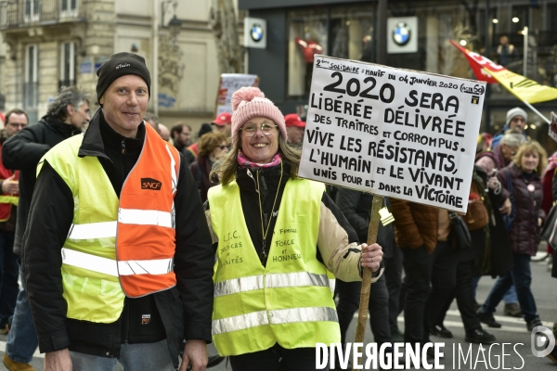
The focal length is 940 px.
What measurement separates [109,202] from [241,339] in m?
0.92

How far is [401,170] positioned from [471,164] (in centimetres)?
32

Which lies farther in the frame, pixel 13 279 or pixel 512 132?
pixel 512 132

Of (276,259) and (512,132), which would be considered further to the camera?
(512,132)

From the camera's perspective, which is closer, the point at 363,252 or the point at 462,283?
the point at 363,252

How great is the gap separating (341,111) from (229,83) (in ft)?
37.3

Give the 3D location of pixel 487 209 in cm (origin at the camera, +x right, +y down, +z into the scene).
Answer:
(197, 22, 889)

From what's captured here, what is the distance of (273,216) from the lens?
173 inches

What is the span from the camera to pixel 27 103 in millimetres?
39469

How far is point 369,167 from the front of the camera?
4438mm

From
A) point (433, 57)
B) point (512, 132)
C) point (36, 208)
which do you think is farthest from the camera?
point (433, 57)

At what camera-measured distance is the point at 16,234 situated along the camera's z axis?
7.02 meters

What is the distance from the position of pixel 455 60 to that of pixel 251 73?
605 cm

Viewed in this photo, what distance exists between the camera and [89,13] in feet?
114

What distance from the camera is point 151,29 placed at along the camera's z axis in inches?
1411

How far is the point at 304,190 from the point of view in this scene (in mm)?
4434

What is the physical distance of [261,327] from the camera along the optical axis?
13.9 feet

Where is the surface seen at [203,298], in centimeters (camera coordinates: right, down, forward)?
(-32, 49, 408)

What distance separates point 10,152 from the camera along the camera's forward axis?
22.4 feet

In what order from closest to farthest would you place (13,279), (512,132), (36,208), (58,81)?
(36,208) → (13,279) → (512,132) → (58,81)

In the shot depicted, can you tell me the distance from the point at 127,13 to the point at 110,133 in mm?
32473

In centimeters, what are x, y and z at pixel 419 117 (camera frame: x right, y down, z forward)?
(65, -32, 438)

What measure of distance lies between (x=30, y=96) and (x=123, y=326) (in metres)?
36.9
